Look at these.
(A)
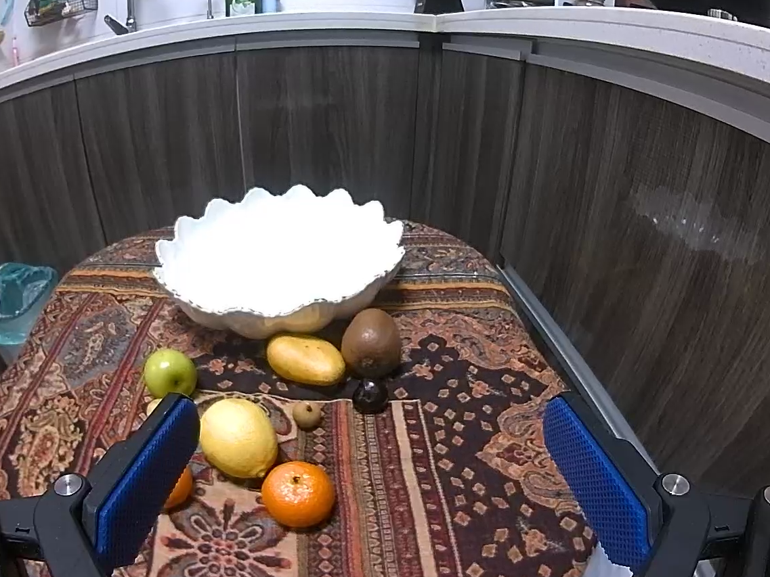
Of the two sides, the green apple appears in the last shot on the left.
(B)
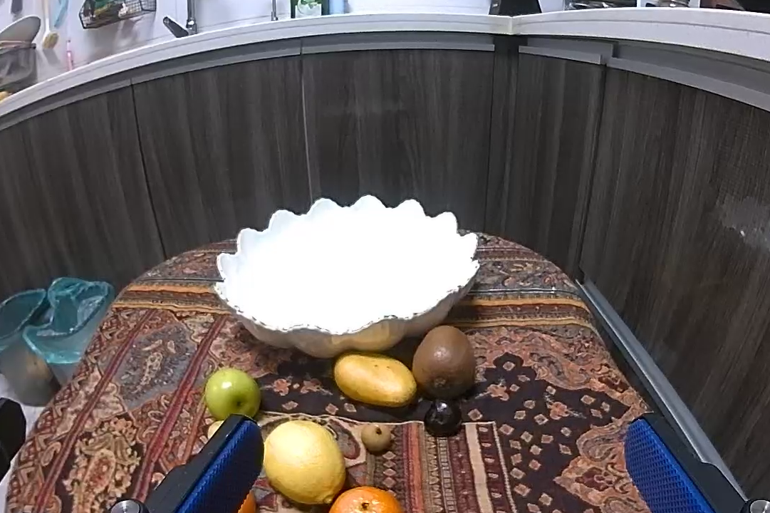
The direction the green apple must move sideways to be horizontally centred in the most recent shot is right.
